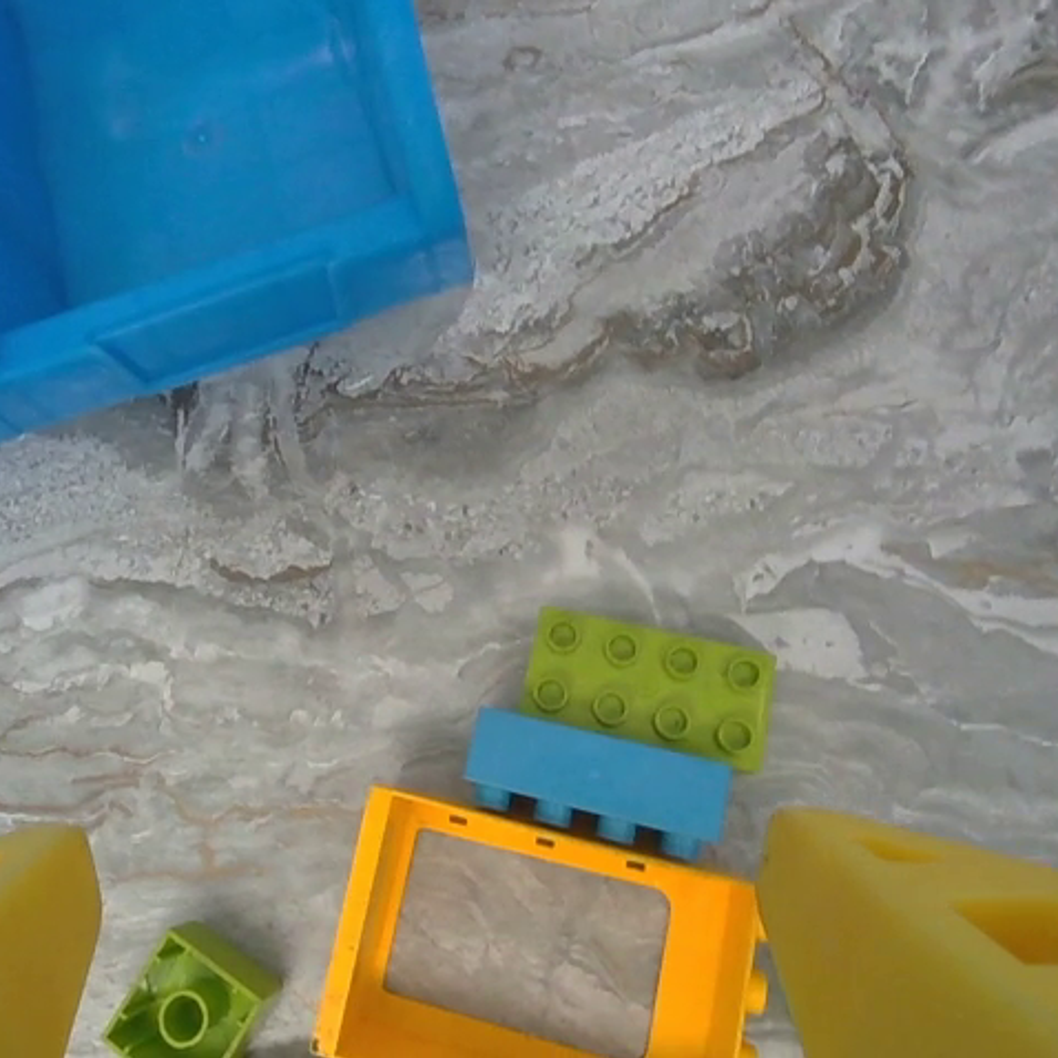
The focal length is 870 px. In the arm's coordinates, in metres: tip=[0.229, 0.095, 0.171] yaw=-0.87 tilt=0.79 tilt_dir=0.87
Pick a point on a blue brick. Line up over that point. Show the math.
Blue brick: pixel (631, 784)
Where the gripper would land: (522, 842)
Error right in the picture ~ 0.029 m
Error up in the picture ~ 0.012 m
Picture right, in the arm's axes = (cos(yaw), sin(yaw)) = (cos(-0.87), sin(-0.87)) = (0.645, -0.764)
Picture up, in the arm's axes = (-sin(yaw), cos(yaw)) = (0.764, 0.645)
Move = error right * picture right + error up * picture up = 0.029 * (0.645, -0.764) + 0.012 * (0.764, 0.645) = (0.028, -0.014) m
Goal = tip + move = (0.229, 0.095) + (0.028, -0.014) = (0.257, 0.081) m
Distance to move = sqrt(0.028**2 + (-0.014)**2) = 0.031 m
Lined up already (within 0.02 m)? 0.031 >= 0.02, so no
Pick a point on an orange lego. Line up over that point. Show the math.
Orange lego: pixel (711, 986)
Where the gripper would land: (522, 842)
Error right in the picture ~ 0.046 m
Error up in the picture ~ -0.037 m
Picture right, in the arm's axes = (cos(yaw), sin(yaw)) = (cos(-0.87), sin(-0.87)) = (0.645, -0.764)
Picture up, in the arm's axes = (-sin(yaw), cos(yaw)) = (0.764, 0.645)
Move = error right * picture right + error up * picture up = 0.046 * (0.645, -0.764) + (-0.037) * (0.764, 0.645) = (0.001, -0.059) m
Goal = tip + move = (0.229, 0.095) + (0.001, -0.059) = (0.230, 0.036) m
Distance to move = sqrt(0.001**2 + (-0.059)**2) = 0.059 m
Lined up already (within 0.02 m)? 0.059 >= 0.02, so no
